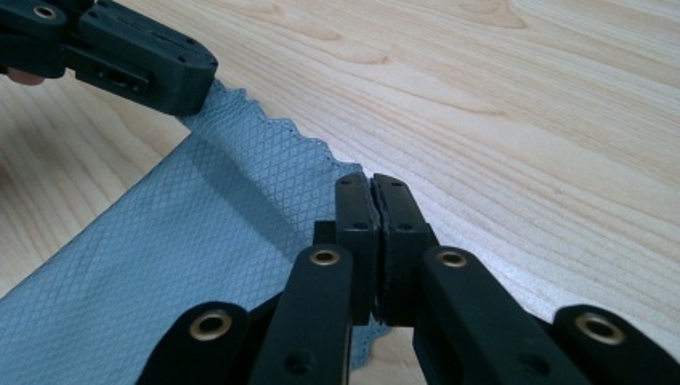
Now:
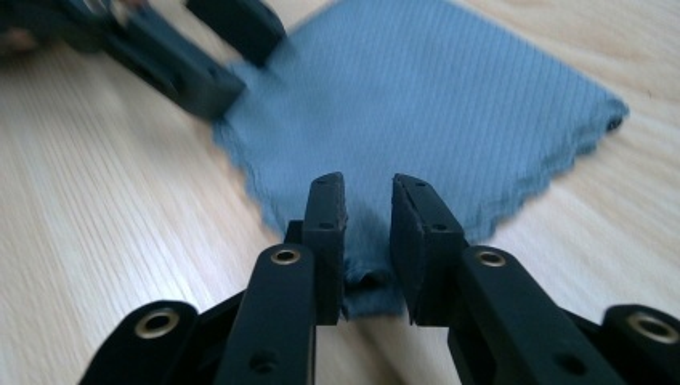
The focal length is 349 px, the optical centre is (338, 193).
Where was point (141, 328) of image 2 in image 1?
on the gripper
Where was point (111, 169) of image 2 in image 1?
out of view
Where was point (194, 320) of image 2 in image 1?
on the gripper
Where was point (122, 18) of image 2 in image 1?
moved
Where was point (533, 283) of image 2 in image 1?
on the gripper
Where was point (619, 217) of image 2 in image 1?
out of view
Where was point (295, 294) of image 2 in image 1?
on the gripper
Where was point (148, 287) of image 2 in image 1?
out of view
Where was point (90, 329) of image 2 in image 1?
out of view
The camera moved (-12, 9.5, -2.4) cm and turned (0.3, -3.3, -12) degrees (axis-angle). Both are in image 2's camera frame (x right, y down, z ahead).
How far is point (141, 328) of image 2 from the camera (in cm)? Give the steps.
Same point in image 1: it moves with the camera, so can't triangulate
Depth: about 5.5 cm
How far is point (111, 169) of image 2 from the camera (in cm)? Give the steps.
Same point in image 1: out of view, so can't triangulate
Depth: about 13.6 cm
